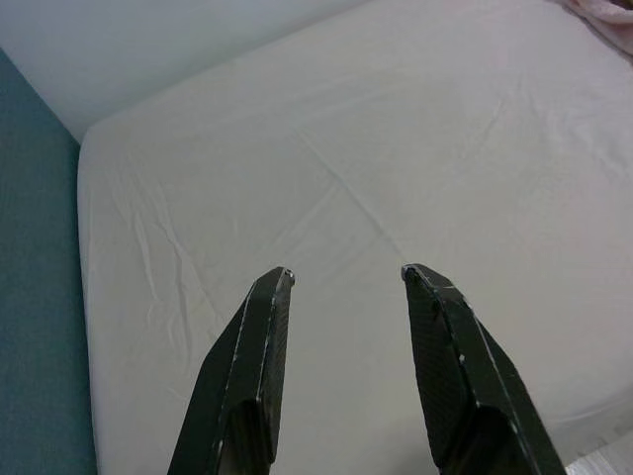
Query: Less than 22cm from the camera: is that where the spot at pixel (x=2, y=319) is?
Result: no
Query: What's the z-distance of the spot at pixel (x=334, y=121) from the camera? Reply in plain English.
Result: The depth is 68.7cm.
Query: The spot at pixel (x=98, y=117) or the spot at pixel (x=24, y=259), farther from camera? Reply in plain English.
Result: The spot at pixel (x=98, y=117) is further away.
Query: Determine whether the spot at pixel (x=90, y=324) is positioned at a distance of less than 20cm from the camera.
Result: no
